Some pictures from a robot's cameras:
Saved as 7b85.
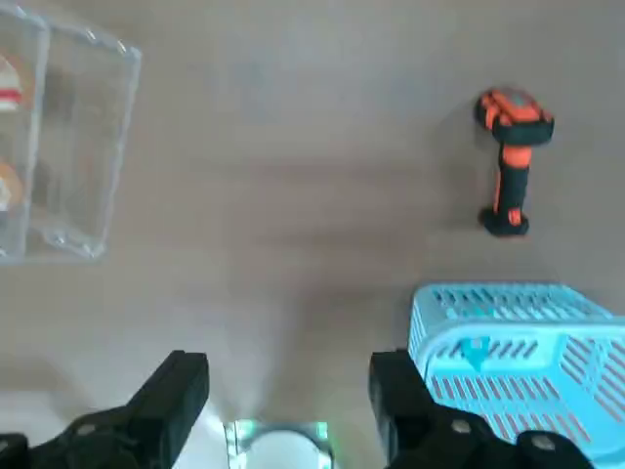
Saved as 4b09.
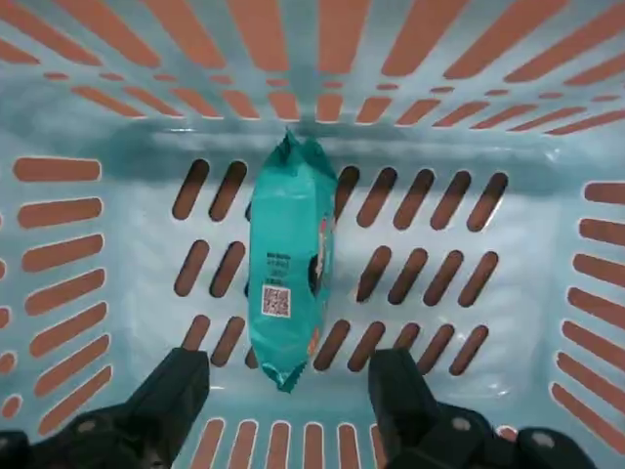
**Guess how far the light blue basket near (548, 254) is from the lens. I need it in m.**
Approximately 0.222 m

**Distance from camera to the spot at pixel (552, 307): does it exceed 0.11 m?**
Yes

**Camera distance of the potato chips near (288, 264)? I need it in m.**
Approximately 0.180 m

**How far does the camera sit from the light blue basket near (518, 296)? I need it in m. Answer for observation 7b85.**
Approximately 0.558 m

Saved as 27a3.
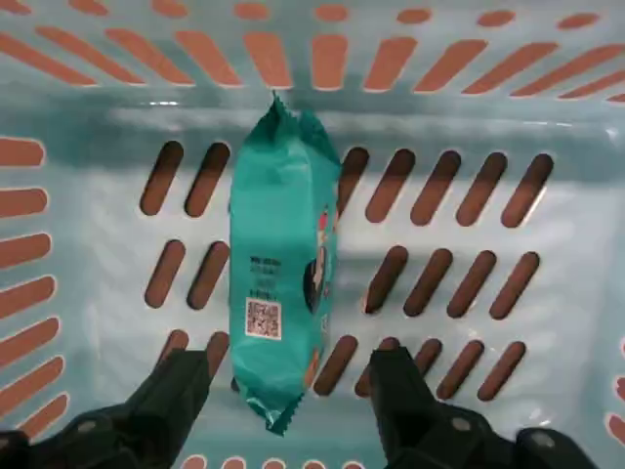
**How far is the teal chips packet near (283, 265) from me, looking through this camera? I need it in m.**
Approximately 0.138 m

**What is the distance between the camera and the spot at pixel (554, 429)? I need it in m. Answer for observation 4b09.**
Approximately 0.210 m

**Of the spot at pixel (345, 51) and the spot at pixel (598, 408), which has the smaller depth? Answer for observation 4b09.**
The spot at pixel (345, 51)

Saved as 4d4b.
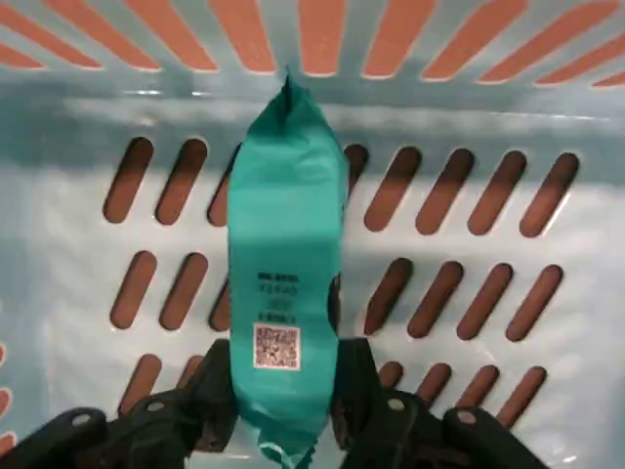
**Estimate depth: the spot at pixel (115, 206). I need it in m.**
Approximately 0.156 m

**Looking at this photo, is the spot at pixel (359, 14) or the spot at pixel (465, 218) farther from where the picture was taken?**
The spot at pixel (465, 218)

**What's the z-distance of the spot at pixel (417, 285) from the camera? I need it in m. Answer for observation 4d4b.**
Approximately 0.162 m

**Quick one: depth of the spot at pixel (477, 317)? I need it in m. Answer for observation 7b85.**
Approximately 0.449 m

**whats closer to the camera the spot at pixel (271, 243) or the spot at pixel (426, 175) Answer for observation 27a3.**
The spot at pixel (271, 243)

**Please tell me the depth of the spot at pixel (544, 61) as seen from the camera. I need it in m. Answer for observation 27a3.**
Approximately 0.112 m

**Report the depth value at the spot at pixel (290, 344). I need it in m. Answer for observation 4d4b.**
Approximately 0.102 m

